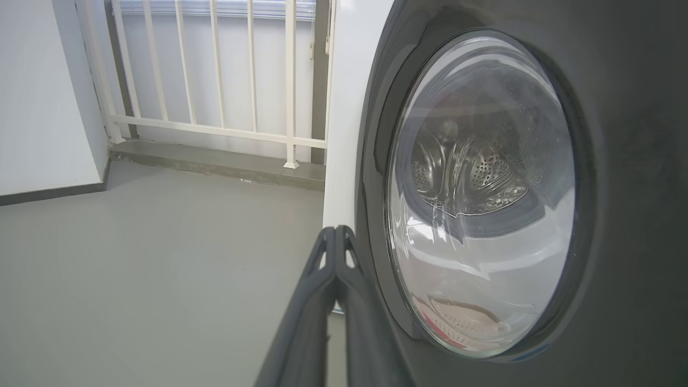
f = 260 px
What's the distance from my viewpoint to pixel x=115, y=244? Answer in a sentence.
The distance from the camera to pixel x=115, y=244 comes out to 88.5 centimeters.

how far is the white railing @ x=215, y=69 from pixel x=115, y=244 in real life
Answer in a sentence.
The real-world distance between pixel x=115, y=244 and the white railing @ x=215, y=69 is approximately 85.1 centimeters.

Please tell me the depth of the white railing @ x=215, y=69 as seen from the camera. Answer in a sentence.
Measured from the camera, the white railing @ x=215, y=69 is 126.0 centimeters away.

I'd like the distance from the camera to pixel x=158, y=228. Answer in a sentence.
From the lens, pixel x=158, y=228 is about 98.5 centimeters away.

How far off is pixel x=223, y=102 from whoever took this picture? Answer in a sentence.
From where the picture was taken, pixel x=223, y=102 is about 133.8 centimeters away.

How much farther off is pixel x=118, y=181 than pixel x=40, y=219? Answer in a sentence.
Along the optical axis, pixel x=118, y=181 is offset behind pixel x=40, y=219 by 31.2 centimeters.

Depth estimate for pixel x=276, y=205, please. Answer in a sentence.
The distance from the camera to pixel x=276, y=205 is 119.9 centimeters.

